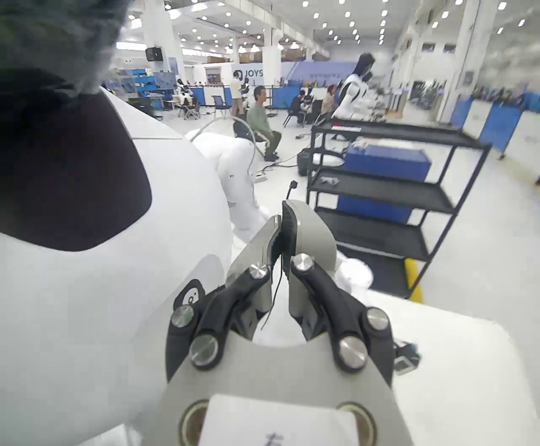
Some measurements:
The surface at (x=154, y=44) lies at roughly 4.18m from the camera.
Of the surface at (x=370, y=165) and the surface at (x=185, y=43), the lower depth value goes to the surface at (x=370, y=165).
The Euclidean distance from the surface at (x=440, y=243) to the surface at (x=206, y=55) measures 7.01m.
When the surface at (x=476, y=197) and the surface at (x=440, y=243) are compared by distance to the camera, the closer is the surface at (x=440, y=243).
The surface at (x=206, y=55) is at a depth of 5.43m.
